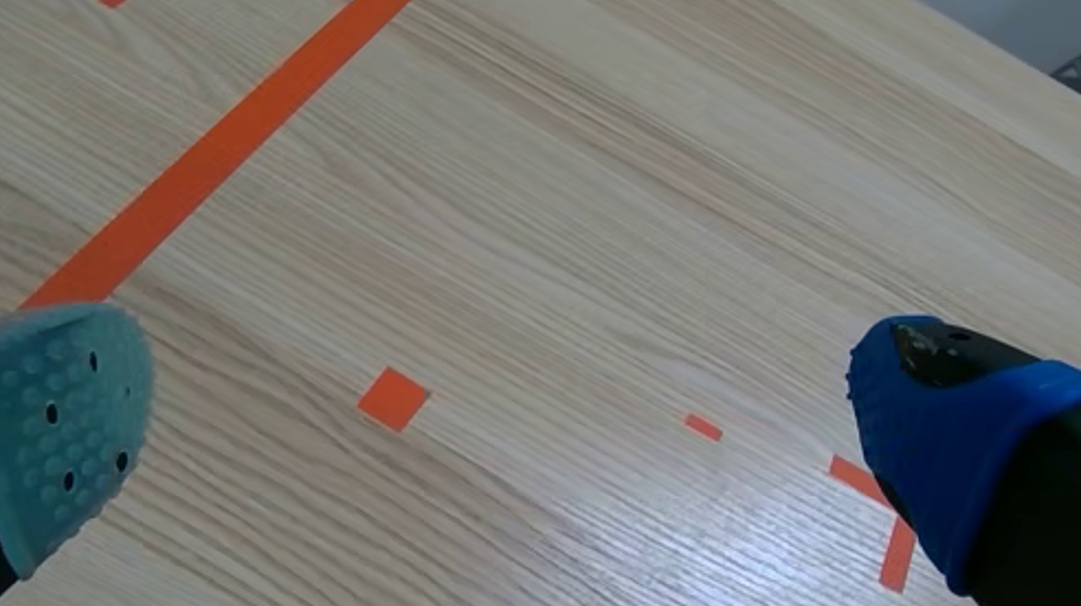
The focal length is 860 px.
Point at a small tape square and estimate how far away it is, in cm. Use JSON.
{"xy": [389, 398], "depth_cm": 31.4}
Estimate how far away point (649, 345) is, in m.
0.355
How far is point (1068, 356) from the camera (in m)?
0.418
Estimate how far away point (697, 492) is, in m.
0.331
